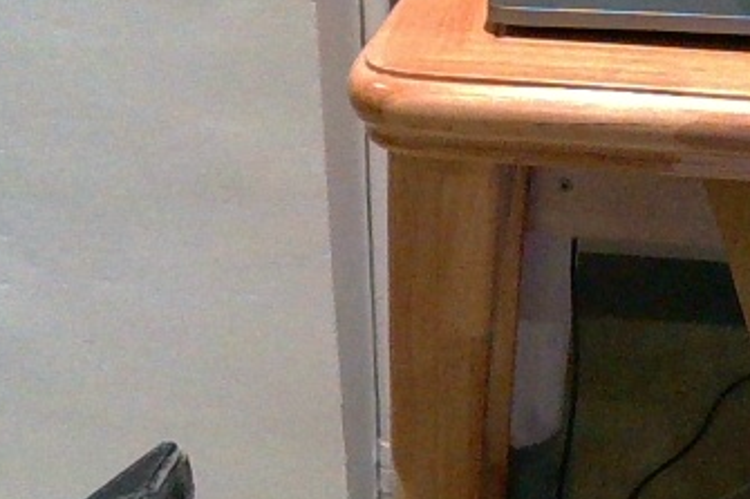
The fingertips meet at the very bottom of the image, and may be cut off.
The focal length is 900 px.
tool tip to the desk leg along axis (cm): 20
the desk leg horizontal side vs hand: left
